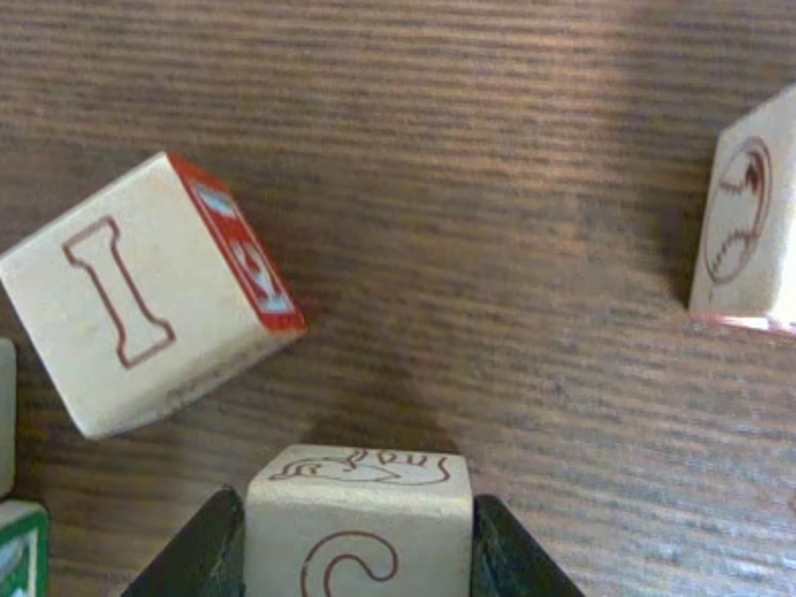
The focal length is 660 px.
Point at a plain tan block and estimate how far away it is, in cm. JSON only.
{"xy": [355, 510], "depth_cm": 8.1}
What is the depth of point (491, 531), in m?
0.08
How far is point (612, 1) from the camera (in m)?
0.12
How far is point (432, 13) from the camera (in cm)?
11.9
